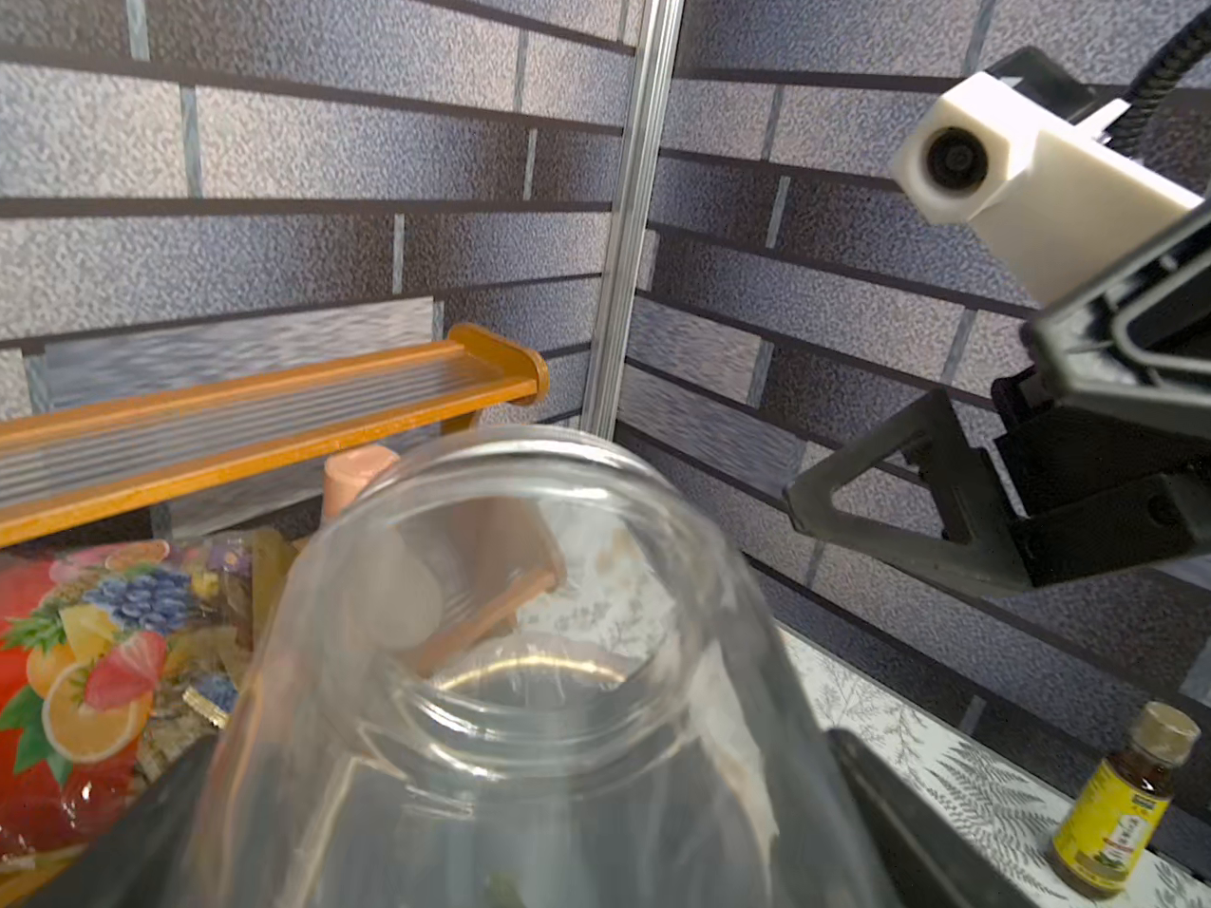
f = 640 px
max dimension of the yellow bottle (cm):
15
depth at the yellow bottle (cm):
47
